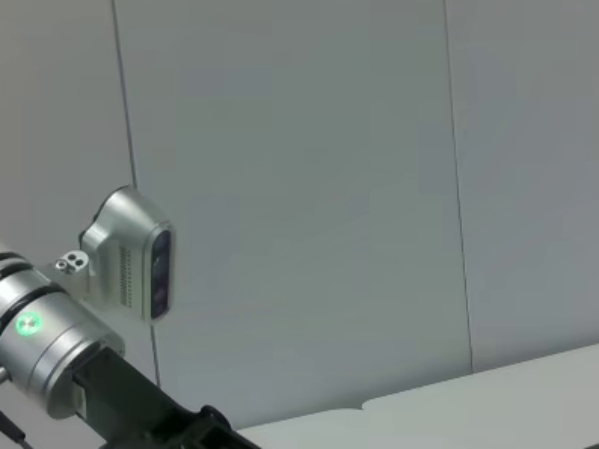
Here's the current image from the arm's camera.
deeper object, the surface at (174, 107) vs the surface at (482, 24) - The surface at (482, 24).
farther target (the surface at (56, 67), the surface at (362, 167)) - The surface at (362, 167).
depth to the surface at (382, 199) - 102.7 cm.
